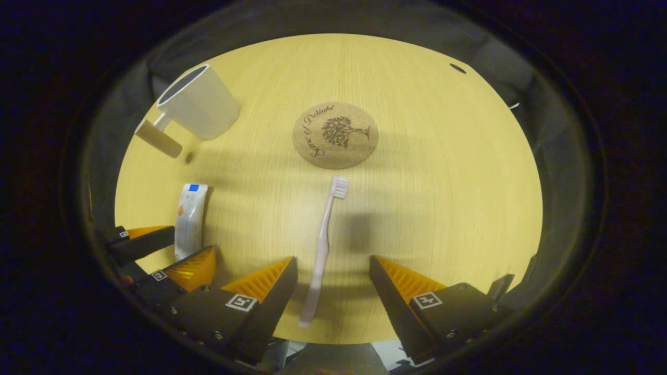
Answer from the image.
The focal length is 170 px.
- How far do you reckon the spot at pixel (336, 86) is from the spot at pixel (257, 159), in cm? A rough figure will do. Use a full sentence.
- The straight-line distance between the spot at pixel (336, 86) and the spot at pixel (257, 159) is 18 centimetres.
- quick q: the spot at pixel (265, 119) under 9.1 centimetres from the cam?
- no
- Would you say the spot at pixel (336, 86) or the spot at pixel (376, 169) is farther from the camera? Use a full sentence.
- Checking the spot at pixel (336, 86) against the spot at pixel (376, 169), the farther from the camera turns out to be the spot at pixel (336, 86).
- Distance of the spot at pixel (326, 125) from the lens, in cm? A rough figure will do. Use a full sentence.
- The camera depth at the spot at pixel (326, 125) is 19 centimetres.
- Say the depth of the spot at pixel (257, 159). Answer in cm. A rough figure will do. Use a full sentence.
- The distance from the camera to the spot at pixel (257, 159) is 18 centimetres.
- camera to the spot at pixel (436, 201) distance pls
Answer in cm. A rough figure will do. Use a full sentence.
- Seen from the camera, the spot at pixel (436, 201) lies at a depth of 16 centimetres.
